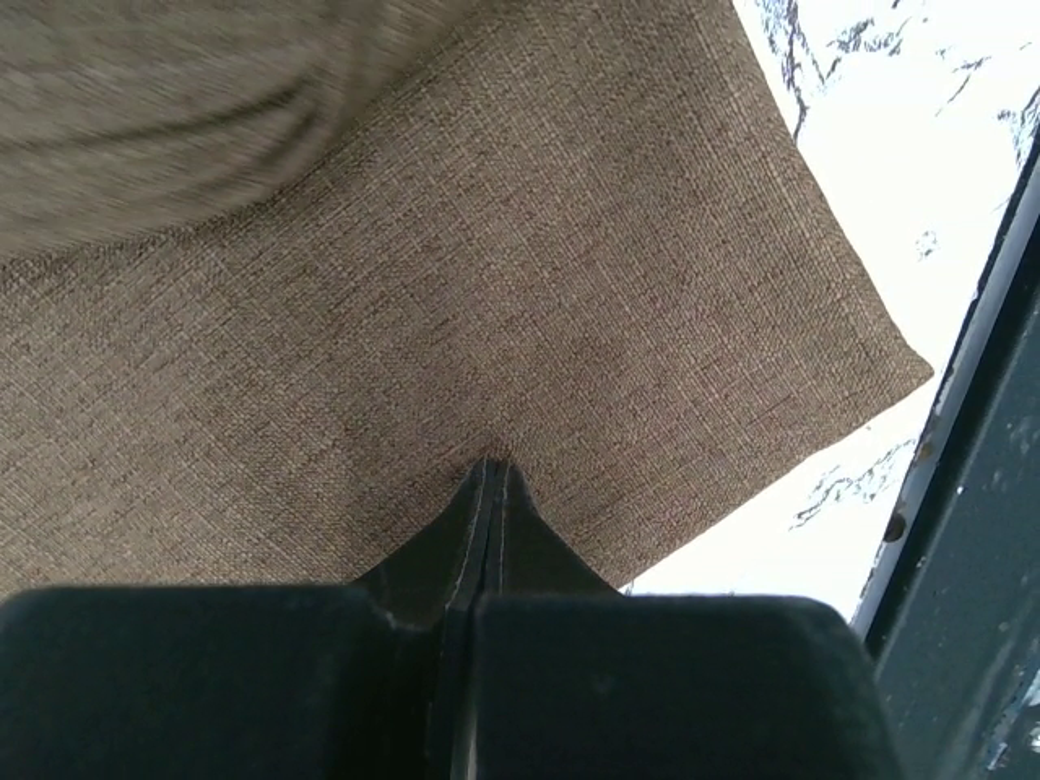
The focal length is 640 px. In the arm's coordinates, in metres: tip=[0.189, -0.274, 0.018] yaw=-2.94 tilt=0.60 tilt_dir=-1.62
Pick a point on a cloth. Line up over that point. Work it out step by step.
Cloth: at (569, 260)
Spot straight below the gripper: (497, 477)
Gap right in the picture ≈ 0.016 m
Gap up in the picture ≈ 0.050 m
Picture right, in the arm's axes = (cos(yaw), sin(yaw)) = (cos(-2.94), sin(-2.94)) = (-0.980, -0.200)
Picture up, in the arm's axes = (-sin(yaw), cos(yaw)) = (0.200, -0.980)
Move = gap right × picture right + gap up × picture up = 0.016 × (-0.980, -0.200) + 0.050 × (0.200, -0.980) = (-0.006, -0.052) m
Goal = tip + move = (0.189, -0.274) + (-0.006, -0.052) = (0.183, -0.326) m
Length of the move = √((-0.006)² + (-0.052)²) = 0.052 m
Lined up before the move (within 0.02 m)? 0.052 ≥ 0.02, so no
